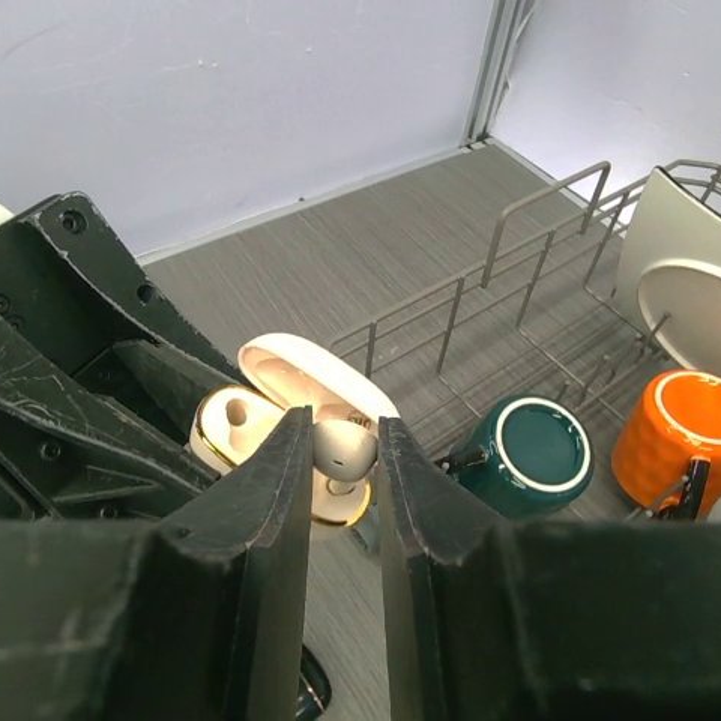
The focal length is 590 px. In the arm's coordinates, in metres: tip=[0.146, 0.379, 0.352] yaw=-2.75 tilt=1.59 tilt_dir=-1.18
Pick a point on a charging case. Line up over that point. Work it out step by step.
Charging case: pixel (290, 371)
Going straight down, the gripper lands at: (324, 700)
Error right in the picture: about -0.015 m
Error up in the picture: about 0.019 m
Picture right, in the arm's axes = (cos(yaw), sin(yaw)) = (cos(-2.75), sin(-2.75)) = (-0.924, -0.382)
Picture up, in the arm's axes = (-sin(yaw), cos(yaw)) = (0.382, -0.924)
Move = error right * picture right + error up * picture up = -0.015 * (-0.924, -0.382) + 0.019 * (0.382, -0.924) = (0.021, -0.012) m
Goal = tip + move = (0.146, 0.379) + (0.021, -0.012) = (0.167, 0.367) m
Distance to move = sqrt(0.021^2 + (-0.012)^2) = 0.024 m
Lined up before moving (within 0.02 m)? 0.024 >= 0.02, so no
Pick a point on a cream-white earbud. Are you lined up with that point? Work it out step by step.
Cream-white earbud: pixel (344, 446)
Going straight down, the gripper lands at: (324, 700)
Error right in the picture: about 0.000 m
Error up in the picture: about -0.010 m, after correcting for the viewing angle (in raw pixels, the point is above the landing spot)
Picture right, in the arm's axes = (cos(yaw), sin(yaw)) = (cos(-2.75), sin(-2.75)) = (-0.924, -0.382)
Picture up, in the arm's axes = (-sin(yaw), cos(yaw)) = (0.382, -0.924)
Move = error right * picture right + error up * picture up = 0.000 * (-0.924, -0.382) + (-0.010) * (0.382, -0.924) = (-0.004, 0.009) m
Goal = tip + move = (0.146, 0.379) + (-0.004, 0.009) = (0.142, 0.388) m
Distance to move = sqrt((-0.004)^2 + 0.009^2) = 0.010 m
Lined up (within 0.02 m)? 0.010 < 0.02, so yes
